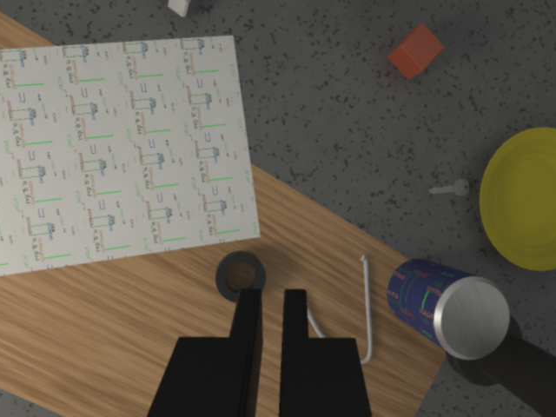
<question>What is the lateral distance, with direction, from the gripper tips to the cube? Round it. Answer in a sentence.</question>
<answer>The left/right displacement of the cube relative to the tool tip is 13 cm to the right.</answer>
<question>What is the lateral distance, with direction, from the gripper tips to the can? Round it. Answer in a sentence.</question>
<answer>The left/right displacement of the can relative to the tool tip is 14 cm to the right.</answer>
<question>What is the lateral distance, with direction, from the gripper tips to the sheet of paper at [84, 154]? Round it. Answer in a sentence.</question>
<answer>The left/right displacement of the sheet of paper relative to the tool tip is 20 cm to the left.</answer>
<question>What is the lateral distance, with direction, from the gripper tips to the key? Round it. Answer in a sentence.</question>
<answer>The left/right displacement of the key relative to the tool tip is 19 cm to the right.</answer>
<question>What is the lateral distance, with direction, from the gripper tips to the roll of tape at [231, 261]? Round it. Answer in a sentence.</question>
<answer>The left/right displacement of the roll of tape relative to the tool tip is 6 cm to the left.</answer>
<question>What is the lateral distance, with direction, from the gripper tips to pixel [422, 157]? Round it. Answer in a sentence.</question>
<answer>The left/right displacement of pixel [422, 157] relative to the tool tip is 15 cm to the right.</answer>
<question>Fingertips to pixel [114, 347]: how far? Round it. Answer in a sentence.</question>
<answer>The separation between the fingertips and pixel [114, 347] measures 34 cm.</answer>
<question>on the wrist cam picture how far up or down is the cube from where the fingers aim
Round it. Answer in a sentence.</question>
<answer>In end-effector coordinates, the vertical delta from the gripper's pointing axis to the cube is 8 cm up.</answer>
